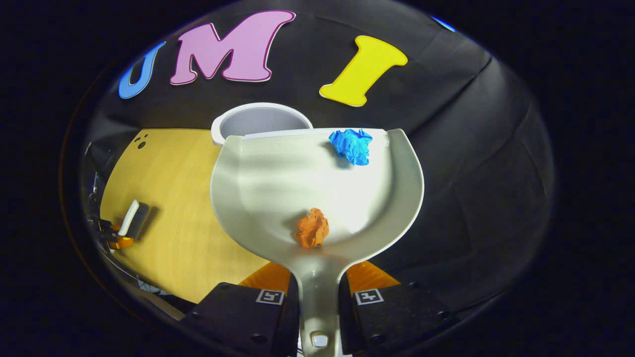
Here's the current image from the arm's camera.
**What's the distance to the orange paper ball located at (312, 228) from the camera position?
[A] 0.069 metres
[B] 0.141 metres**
[B] 0.141 metres

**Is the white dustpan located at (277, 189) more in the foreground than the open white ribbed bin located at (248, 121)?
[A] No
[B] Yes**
[B] Yes

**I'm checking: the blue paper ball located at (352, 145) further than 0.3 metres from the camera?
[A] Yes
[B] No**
[B] No

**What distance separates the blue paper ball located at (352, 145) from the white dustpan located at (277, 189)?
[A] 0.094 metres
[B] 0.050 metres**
[A] 0.094 metres

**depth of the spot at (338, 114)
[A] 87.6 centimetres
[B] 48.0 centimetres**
[B] 48.0 centimetres

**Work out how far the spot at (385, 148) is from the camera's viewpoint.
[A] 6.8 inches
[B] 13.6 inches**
[A] 6.8 inches

